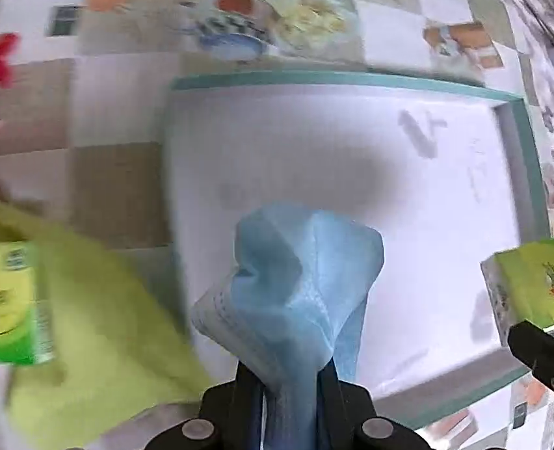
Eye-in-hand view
From the camera's point of view, which is nearer: point (240, 326) or point (285, 126)?
=> point (240, 326)
Point (285, 126) to point (36, 309), how far? Use mm. Leave out the unit.
=> 180
dist point (548, 188) to point (155, 117)? Use mm. Leave out the unit.
=> 361
From the camera, how far is point (36, 309)? Use mm. Leave out the unit.
=> 170
How far would I have to move to get from point (244, 108) to point (240, 326) in a straight line? Use mm. Leave out the unit.
=> 175
